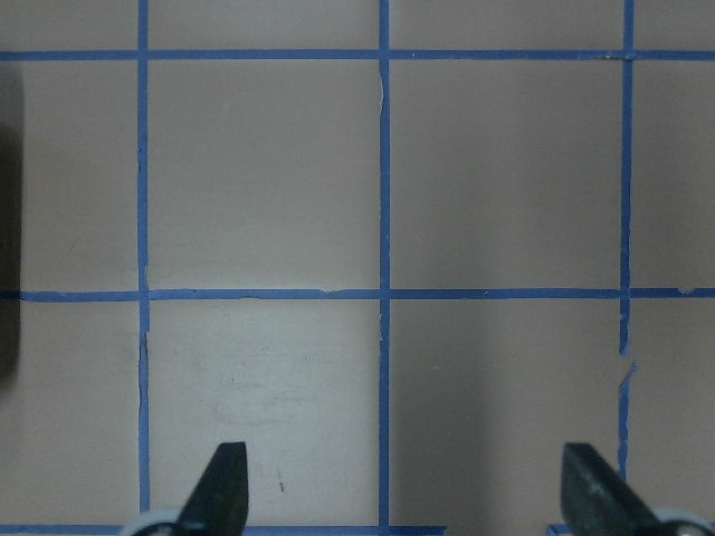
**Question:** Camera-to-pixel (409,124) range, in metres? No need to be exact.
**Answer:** ~0.52 m

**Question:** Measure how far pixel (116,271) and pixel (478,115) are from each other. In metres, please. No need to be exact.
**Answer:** ~0.39 m

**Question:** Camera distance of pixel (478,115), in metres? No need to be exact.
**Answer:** ~0.52 m

